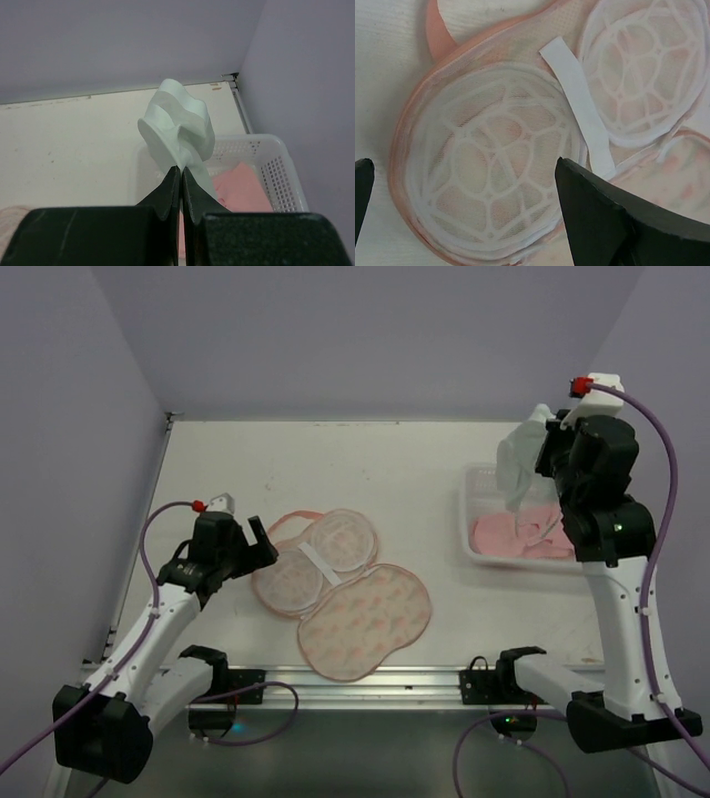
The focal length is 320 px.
- After a 2 in push forward along its pointing axis, is the end effector still shy of the white label strip at 578,107? (yes/no)
- yes
- Gripper pointing at the white label strip at 578,107 with under 2 in of offset from its axis? (yes/no)
- no
